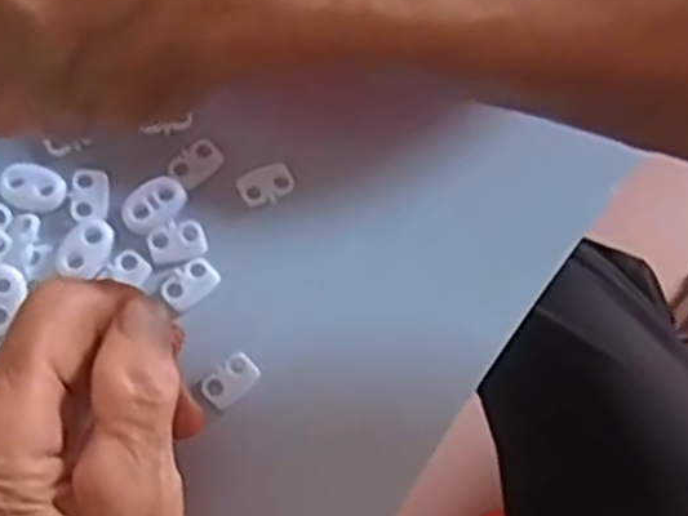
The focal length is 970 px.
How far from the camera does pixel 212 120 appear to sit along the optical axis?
1.095 feet

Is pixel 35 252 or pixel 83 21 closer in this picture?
pixel 83 21

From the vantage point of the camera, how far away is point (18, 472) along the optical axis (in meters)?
0.22

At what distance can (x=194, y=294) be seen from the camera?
31.2 cm

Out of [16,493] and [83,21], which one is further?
[83,21]

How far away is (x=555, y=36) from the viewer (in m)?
0.24

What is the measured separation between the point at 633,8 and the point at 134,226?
16.4 cm

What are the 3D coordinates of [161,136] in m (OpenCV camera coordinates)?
(-0.061, -0.041, 0.329)

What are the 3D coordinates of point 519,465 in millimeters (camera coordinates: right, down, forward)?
(99, 117, 547)

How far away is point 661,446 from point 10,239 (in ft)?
1.16

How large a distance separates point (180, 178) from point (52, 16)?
0.298 ft

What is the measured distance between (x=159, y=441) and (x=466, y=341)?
119 mm

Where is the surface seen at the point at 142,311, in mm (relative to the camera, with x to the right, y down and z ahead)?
(-53, 14, 254)

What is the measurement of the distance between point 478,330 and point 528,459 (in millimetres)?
254

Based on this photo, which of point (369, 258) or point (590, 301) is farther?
point (590, 301)

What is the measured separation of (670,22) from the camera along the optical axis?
23.6cm

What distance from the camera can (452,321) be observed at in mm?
315

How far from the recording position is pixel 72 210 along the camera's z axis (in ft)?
1.04

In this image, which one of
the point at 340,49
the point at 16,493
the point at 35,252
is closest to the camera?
the point at 16,493

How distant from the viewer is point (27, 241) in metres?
0.31

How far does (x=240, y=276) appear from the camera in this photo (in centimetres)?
31.6

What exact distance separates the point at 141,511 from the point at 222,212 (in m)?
0.12

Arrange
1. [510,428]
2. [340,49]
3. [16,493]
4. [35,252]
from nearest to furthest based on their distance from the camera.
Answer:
[16,493], [340,49], [35,252], [510,428]
